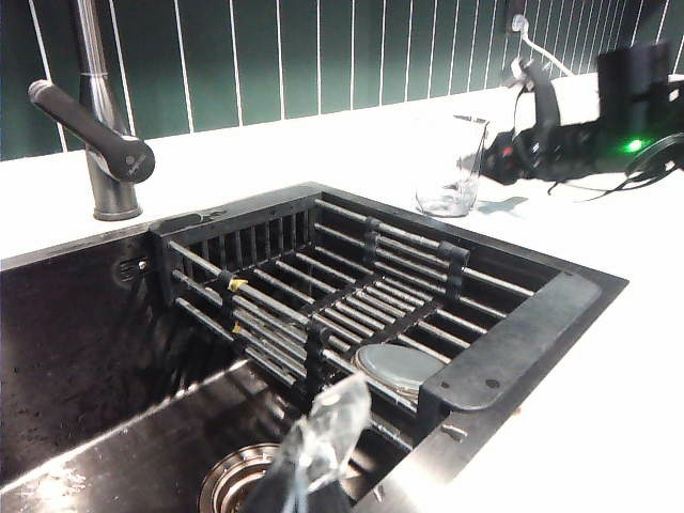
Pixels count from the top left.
Input: Which is at a greater distance from the camera, pixel (656,168) or the ribbed black rack at (322,290)?
Output: ribbed black rack at (322,290)
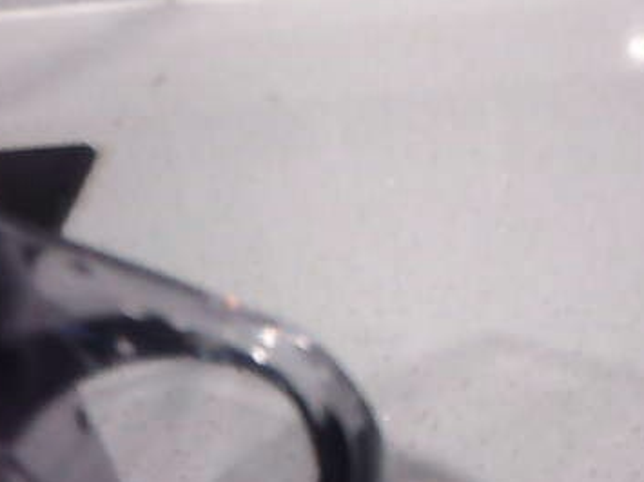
Input: Which is at a greater distance from the camera, pixel (508,147) or the mug at (175,446)?
Output: pixel (508,147)
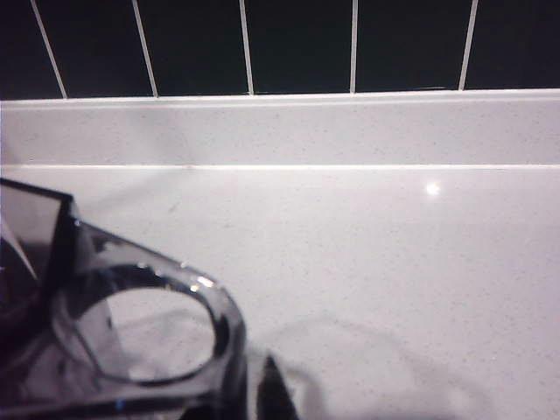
Input: Which is at a greater distance from the camera, the white tabletop at (394,253) or pixel (318,376)?
Output: white tabletop at (394,253)
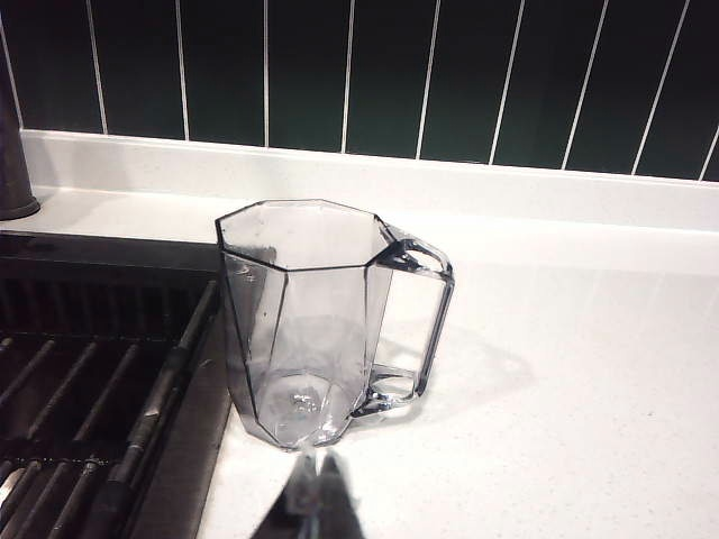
Input: Which is at a greater distance from the camera, the white speckled counter at (584,372) or the ribbed dark rack at (91,372)?
Output: ribbed dark rack
